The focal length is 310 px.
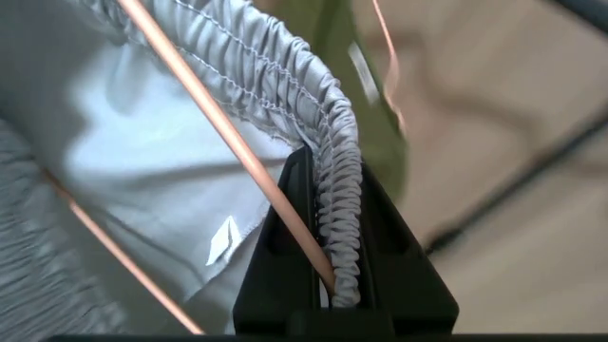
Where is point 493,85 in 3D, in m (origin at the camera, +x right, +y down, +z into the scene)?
(0.340, -0.152, 0.543)

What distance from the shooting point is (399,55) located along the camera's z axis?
563mm

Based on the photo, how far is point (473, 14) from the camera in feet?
1.605

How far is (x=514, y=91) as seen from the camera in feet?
1.764

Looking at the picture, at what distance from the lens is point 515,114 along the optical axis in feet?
1.844

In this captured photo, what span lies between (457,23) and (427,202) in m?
0.403

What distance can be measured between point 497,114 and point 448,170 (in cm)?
15.2

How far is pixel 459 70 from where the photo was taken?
1.791 feet

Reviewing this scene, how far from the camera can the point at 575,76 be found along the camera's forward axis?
1.641ft

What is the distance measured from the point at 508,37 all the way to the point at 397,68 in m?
0.179

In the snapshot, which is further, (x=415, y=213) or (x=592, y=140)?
(x=415, y=213)

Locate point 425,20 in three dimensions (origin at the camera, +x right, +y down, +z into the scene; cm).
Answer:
(20.6, -25.4, 51.5)

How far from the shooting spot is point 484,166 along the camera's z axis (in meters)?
0.646

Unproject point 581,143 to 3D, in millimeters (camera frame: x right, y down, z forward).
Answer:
(504, -49, 549)

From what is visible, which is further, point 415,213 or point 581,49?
point 415,213

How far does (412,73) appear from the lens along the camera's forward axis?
22.61 inches

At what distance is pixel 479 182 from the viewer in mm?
674

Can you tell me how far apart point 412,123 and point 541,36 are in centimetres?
24.5

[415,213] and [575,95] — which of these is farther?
[415,213]

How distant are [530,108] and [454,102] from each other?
12.7 centimetres

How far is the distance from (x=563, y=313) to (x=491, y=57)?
0.582m
